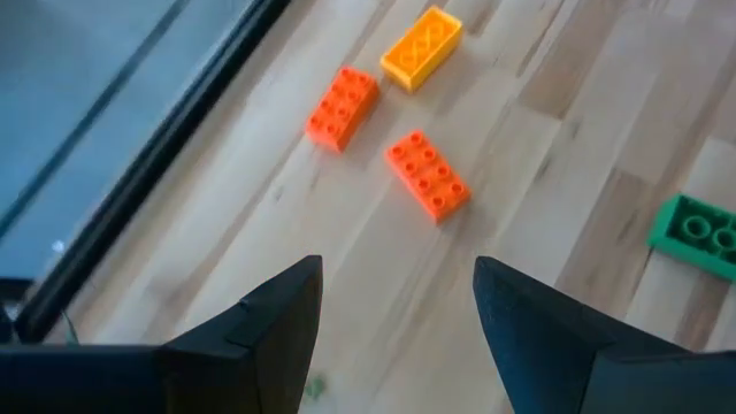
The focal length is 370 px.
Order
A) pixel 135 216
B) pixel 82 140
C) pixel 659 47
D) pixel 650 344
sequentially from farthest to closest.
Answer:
pixel 82 140 > pixel 135 216 > pixel 659 47 > pixel 650 344

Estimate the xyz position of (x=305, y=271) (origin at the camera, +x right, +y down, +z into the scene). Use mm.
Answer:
(-16, 15, 92)

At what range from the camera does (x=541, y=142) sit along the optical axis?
0.907 ft

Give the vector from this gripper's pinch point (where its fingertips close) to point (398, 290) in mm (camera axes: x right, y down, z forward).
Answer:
(10, 38, 155)

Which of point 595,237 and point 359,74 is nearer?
point 595,237

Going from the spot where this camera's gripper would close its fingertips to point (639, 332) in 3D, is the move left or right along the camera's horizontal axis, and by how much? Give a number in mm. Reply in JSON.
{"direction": "right", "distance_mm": 38}

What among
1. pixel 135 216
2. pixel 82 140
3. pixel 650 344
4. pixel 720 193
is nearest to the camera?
pixel 650 344

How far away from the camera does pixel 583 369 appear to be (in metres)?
0.063

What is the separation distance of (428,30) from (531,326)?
27.7 cm

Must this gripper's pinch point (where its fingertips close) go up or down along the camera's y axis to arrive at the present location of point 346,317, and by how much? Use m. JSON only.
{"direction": "down", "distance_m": 0.058}

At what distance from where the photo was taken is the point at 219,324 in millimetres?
65

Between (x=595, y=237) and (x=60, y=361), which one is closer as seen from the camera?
(x=60, y=361)

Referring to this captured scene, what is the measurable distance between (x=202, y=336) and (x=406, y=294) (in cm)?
21.2

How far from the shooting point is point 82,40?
1649 mm

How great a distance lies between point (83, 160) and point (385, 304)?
5.461 ft

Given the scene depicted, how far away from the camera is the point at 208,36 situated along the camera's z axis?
1.524 metres

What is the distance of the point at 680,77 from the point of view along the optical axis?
271 millimetres

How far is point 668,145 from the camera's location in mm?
259

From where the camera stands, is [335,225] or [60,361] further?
[335,225]

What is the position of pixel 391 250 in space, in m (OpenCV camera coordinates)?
(0.015, 0.029, 0.274)

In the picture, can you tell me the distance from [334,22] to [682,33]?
282mm

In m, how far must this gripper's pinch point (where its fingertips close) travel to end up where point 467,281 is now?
0.162

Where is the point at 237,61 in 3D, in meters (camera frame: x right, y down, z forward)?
(-0.124, -0.139, 0.345)

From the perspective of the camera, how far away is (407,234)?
27.5cm

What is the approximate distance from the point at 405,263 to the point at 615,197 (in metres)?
0.153

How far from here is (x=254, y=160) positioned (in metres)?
0.317

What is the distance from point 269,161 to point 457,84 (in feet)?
0.550
